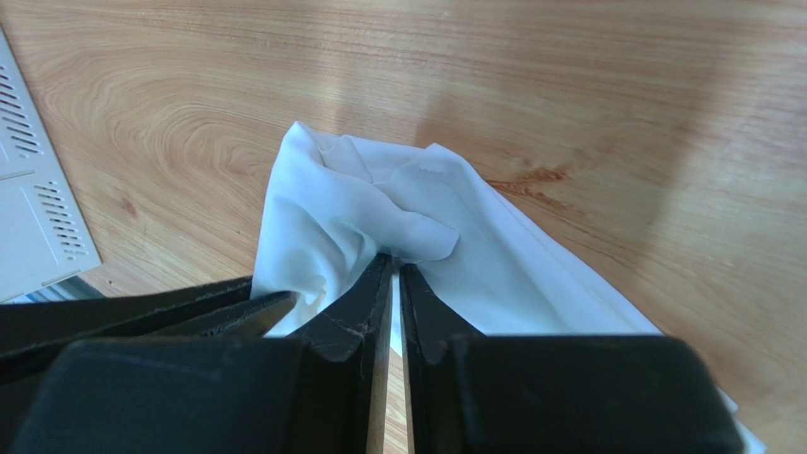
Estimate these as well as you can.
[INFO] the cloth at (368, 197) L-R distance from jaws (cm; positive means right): -0.8
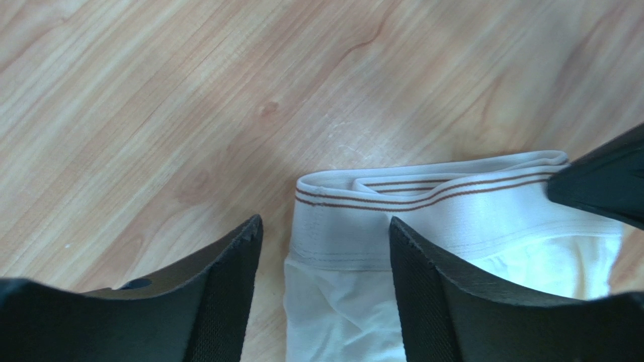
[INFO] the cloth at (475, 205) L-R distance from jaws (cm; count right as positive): 7.1
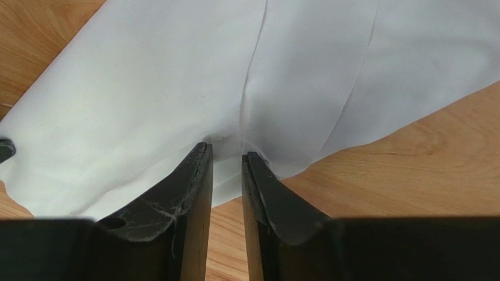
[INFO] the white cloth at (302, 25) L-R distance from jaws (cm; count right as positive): 2.6
